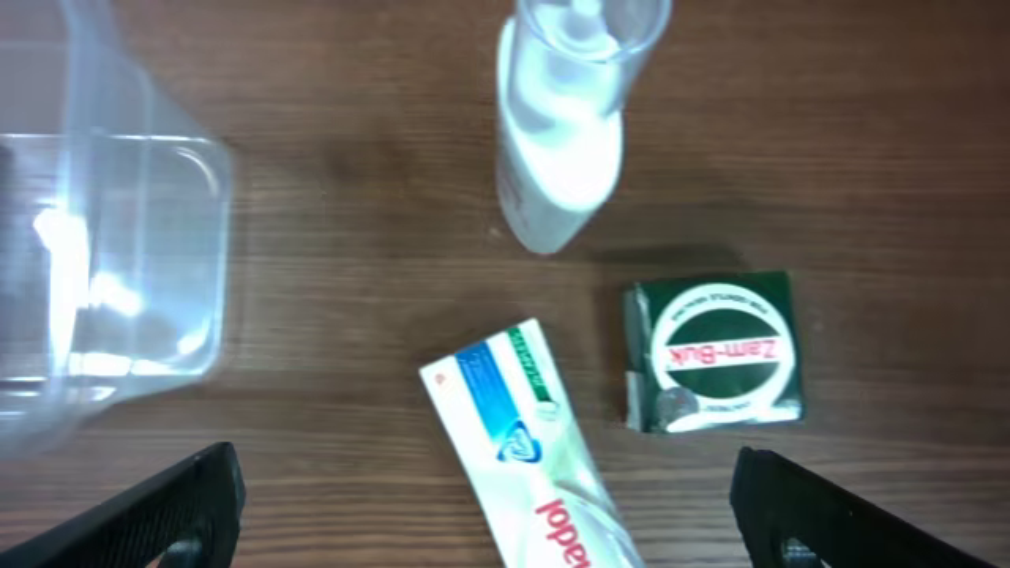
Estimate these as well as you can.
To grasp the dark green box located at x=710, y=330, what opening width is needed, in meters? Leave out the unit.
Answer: 0.067
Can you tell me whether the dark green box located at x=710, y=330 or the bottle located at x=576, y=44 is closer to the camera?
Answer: bottle
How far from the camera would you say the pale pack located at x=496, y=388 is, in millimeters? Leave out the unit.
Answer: 198
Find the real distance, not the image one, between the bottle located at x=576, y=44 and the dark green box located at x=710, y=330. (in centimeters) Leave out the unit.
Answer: 14.1
